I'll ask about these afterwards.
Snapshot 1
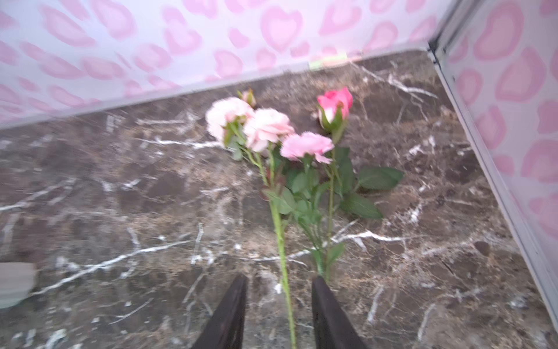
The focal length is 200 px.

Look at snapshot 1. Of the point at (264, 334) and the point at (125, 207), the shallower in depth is the point at (264, 334).
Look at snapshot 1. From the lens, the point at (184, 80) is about forty-one centimetres away.
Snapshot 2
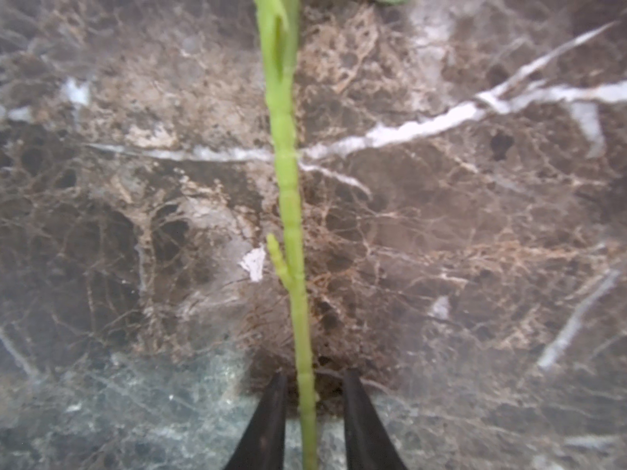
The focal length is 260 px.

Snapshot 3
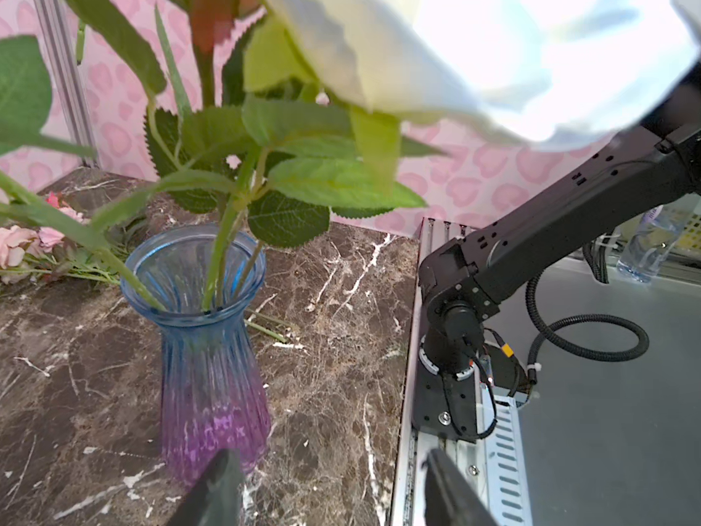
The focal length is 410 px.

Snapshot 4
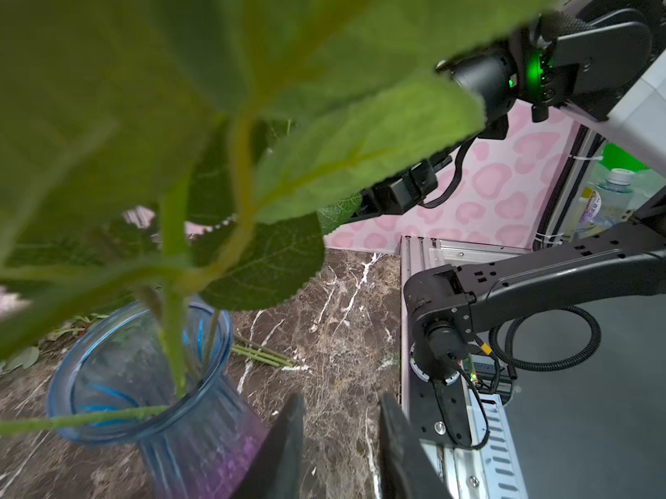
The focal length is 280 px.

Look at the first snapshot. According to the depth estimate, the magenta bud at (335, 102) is twenty-eight centimetres from the camera.
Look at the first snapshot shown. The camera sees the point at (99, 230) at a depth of thirty-three centimetres.
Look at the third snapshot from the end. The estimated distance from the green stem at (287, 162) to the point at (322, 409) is nine centimetres.
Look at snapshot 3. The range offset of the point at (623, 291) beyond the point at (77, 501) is thirty-one centimetres.
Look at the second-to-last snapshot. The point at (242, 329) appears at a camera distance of thirty-two centimetres.
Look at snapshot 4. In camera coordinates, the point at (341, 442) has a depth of thirty-four centimetres.
